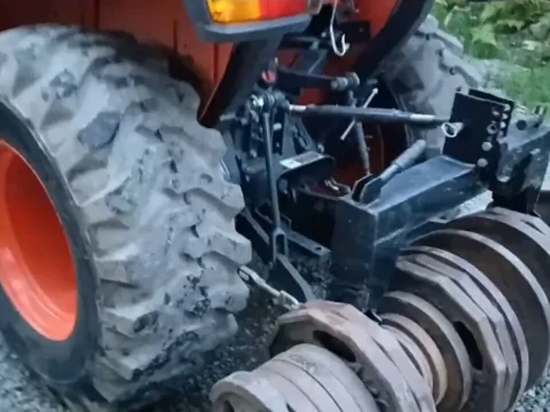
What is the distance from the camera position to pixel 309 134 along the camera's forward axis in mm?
2694

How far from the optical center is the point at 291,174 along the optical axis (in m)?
2.53

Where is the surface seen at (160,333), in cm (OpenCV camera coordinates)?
(-23, 26, 205)

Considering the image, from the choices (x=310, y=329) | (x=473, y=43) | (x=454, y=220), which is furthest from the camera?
(x=473, y=43)

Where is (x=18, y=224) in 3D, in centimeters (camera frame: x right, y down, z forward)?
(-64, 5, 256)

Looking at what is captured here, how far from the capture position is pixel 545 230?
2.28m

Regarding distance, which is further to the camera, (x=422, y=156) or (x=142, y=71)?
(x=422, y=156)

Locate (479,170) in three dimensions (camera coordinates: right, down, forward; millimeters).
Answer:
(452, -79, 2233)

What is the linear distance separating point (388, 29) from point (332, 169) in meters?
0.38

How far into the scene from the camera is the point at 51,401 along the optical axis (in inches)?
99.0

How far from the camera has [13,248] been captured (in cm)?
256

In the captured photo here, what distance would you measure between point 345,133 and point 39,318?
3.05 ft

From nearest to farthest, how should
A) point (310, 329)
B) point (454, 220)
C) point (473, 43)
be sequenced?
1. point (310, 329)
2. point (454, 220)
3. point (473, 43)

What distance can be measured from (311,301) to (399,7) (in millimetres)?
835

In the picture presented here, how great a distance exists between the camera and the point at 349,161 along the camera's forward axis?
295cm

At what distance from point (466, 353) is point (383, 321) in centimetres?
18

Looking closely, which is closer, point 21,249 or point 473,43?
point 21,249

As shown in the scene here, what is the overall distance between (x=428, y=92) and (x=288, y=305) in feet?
2.85

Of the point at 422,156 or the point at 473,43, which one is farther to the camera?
the point at 473,43

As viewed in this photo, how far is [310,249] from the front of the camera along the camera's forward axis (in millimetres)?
2462

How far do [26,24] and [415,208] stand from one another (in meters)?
1.14

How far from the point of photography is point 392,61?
110 inches

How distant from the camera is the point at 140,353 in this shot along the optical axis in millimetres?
2085
